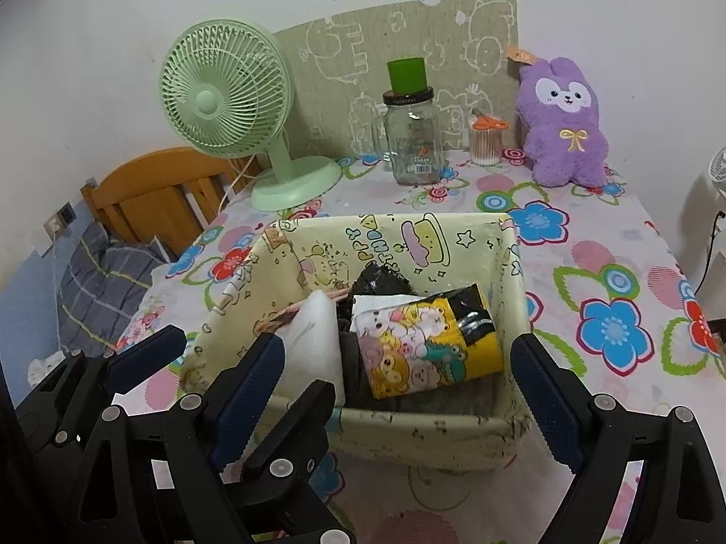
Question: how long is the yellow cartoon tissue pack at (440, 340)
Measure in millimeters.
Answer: 74 millimeters.

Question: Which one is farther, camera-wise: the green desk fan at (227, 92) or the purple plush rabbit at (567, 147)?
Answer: The purple plush rabbit.

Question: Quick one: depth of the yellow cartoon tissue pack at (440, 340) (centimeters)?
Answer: 16.3 centimeters.

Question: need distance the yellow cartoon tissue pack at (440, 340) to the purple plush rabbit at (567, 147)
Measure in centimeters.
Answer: 36.2 centimeters.

